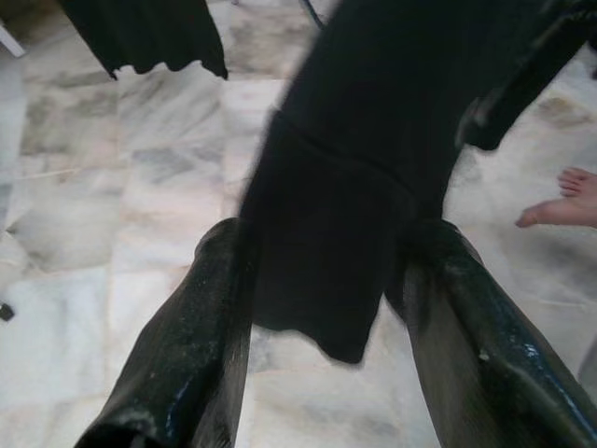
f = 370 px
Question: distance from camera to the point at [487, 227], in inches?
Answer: Its depth is about 31.0 in.

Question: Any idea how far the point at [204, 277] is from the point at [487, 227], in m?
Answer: It comes to 0.832 m.

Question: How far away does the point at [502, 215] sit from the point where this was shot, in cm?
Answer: The camera is 79.5 cm from the point at [502, 215].

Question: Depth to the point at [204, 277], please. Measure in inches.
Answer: The camera is 2.6 in from the point at [204, 277].

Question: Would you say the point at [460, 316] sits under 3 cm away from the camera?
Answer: no

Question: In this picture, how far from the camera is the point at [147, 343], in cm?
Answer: It's roughly 5.7 cm from the lens.

